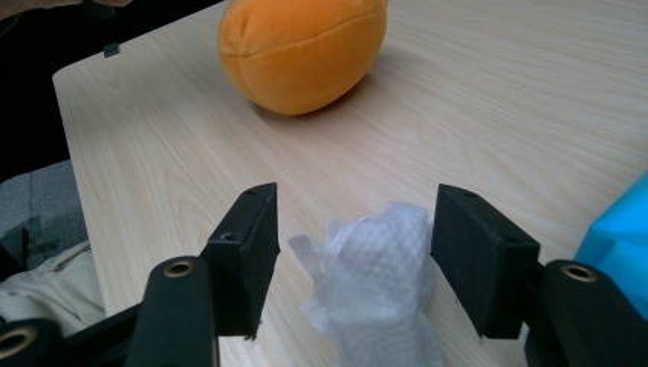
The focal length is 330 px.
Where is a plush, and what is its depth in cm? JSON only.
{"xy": [300, 45], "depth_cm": 22.8}
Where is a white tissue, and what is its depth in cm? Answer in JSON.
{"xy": [370, 271], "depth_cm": 10.7}
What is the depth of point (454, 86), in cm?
28.3
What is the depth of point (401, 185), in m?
0.219
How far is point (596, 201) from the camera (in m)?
0.187
